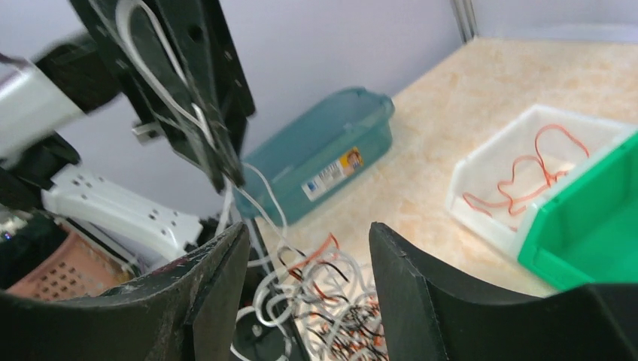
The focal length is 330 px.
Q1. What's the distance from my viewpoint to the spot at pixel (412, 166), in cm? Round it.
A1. 59

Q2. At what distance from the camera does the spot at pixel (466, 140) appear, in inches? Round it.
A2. 22

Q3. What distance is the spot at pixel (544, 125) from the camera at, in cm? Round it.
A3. 42

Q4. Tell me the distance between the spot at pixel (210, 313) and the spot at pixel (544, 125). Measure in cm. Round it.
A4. 48

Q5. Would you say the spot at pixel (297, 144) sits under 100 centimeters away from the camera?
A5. Yes.

